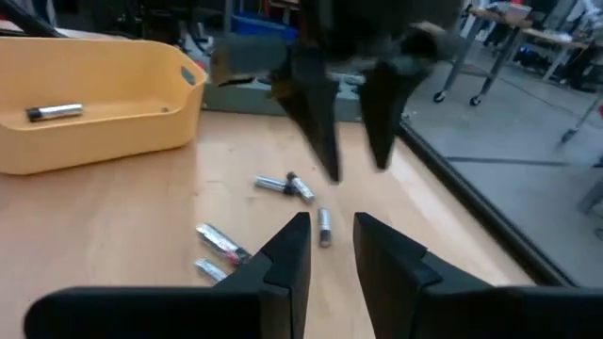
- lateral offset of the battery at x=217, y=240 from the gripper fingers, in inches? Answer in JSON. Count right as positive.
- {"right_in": -3}
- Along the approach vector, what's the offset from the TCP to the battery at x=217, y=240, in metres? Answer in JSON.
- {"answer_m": 0.11}
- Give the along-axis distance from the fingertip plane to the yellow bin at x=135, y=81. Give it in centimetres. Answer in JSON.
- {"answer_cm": 30}
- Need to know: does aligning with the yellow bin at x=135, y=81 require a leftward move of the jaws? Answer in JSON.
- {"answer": true}
